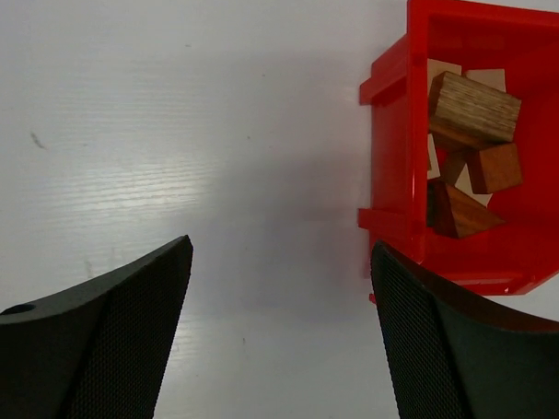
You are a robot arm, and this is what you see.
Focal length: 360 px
Centering the tool tip on the dark brown block @ (494, 166) calls for a sideways translation of 133 millimetres right.
From the end effector fingertips to the red bin @ (541, 48) it is 208 millimetres.
Moving straight along its axis, the tool tip reaches the level of the dark brown block @ (494, 166) after 83 millimetres.
